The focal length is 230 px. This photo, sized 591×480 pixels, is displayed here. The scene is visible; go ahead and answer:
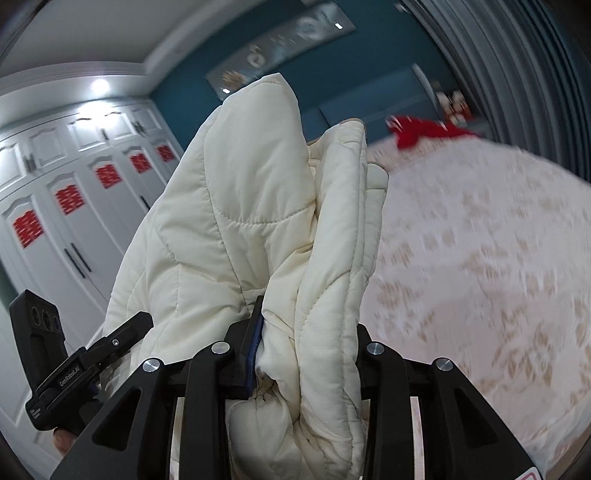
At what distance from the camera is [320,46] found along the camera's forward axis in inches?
59.11

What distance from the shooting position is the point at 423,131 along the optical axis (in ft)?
4.201

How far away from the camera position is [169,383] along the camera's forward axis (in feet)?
0.197

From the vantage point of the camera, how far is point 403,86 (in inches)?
56.81

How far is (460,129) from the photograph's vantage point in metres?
1.161

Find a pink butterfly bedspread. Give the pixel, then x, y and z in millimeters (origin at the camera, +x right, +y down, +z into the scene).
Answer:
(483,265), at (456, 57, 431)

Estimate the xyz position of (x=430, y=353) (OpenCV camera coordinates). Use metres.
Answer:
(0.259, 0.214, 0.354)

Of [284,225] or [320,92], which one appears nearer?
[284,225]

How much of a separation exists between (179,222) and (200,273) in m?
0.028

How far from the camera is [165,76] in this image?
5.908 feet

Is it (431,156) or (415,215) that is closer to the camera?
(415,215)

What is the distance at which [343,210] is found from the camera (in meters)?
0.090

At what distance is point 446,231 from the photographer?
0.617 m

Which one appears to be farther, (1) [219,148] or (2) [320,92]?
(2) [320,92]

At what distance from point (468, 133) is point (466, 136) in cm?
2.8

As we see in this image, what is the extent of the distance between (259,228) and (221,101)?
2334 mm

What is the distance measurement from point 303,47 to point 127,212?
1.970m

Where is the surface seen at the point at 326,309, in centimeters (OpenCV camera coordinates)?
(1.0, 2.3, 7.4)
